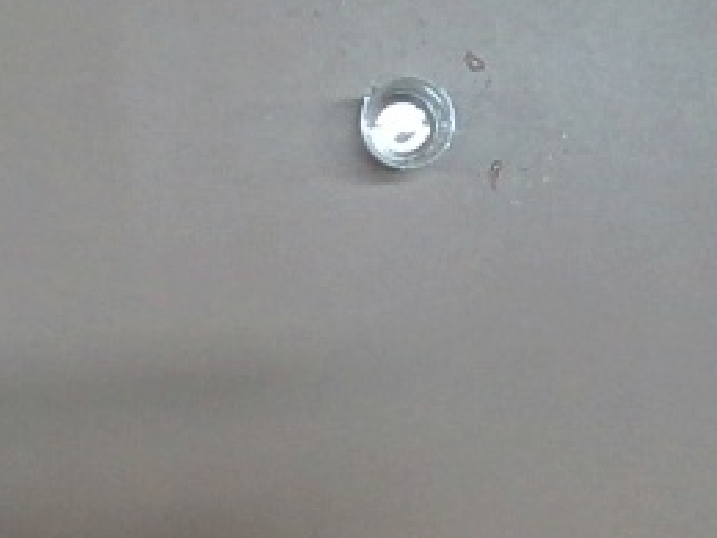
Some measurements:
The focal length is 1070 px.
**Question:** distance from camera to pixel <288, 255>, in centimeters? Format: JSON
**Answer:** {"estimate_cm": 62.0}

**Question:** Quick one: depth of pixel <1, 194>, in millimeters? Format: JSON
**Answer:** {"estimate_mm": 616}

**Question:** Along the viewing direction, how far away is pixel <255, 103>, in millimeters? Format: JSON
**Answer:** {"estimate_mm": 615}

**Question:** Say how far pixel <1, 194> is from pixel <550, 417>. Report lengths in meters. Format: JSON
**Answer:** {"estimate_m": 0.343}

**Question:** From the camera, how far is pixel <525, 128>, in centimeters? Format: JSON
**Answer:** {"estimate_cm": 61.8}

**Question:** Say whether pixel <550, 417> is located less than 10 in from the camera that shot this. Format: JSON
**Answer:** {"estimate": false}

